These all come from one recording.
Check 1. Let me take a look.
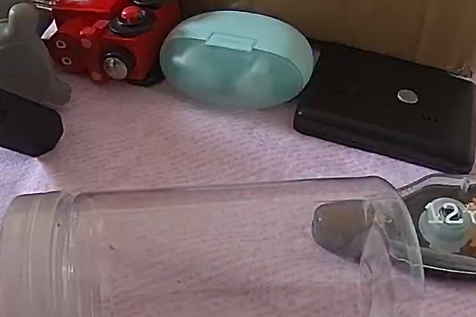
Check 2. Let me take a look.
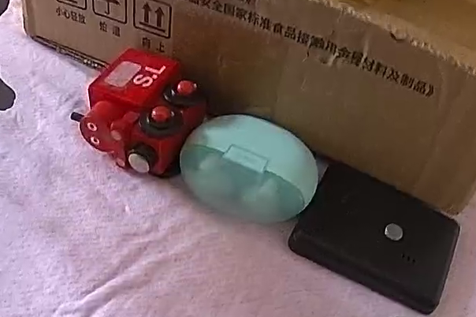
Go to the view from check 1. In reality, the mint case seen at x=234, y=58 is 58 millimetres wide.
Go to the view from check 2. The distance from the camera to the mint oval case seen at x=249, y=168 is 239 millimetres.
